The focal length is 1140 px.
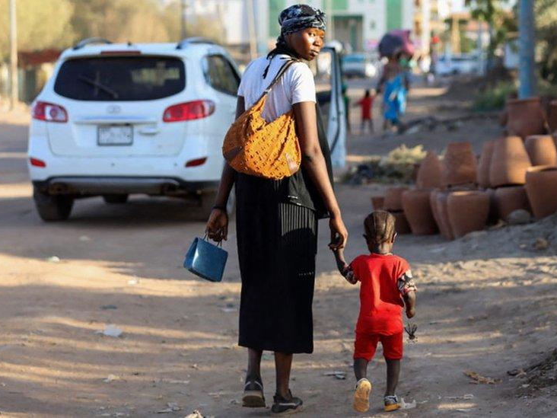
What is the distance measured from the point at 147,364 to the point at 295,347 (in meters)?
1.58

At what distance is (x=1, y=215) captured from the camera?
41.7ft

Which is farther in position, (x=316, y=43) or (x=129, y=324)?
(x=129, y=324)

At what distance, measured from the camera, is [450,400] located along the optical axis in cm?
545

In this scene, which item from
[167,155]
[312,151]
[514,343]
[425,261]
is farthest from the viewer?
[167,155]

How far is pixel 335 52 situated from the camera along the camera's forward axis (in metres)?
16.3

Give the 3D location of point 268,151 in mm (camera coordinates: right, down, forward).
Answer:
(-43, -256, 5098)

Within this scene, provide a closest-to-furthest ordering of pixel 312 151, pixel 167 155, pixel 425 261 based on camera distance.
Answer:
pixel 312 151, pixel 425 261, pixel 167 155

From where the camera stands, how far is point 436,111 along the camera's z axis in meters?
37.9

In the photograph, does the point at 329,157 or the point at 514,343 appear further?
the point at 514,343

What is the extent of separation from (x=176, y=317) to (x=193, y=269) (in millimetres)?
2485

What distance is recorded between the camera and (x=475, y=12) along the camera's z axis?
67.9 feet

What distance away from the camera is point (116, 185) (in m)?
11.3

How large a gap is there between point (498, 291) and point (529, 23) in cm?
1126

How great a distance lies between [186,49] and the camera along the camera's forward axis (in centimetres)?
1175

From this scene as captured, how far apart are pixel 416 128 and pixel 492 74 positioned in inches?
794

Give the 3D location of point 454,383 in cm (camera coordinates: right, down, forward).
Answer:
(90, 90, 581)

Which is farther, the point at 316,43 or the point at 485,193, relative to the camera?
the point at 485,193

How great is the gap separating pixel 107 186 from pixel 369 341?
21.2ft

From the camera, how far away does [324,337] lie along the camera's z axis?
722 centimetres

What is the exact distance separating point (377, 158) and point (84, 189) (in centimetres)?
684

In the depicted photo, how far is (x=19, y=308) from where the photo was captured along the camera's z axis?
7.71m

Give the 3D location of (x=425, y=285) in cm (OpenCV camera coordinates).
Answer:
(110, 57, 845)
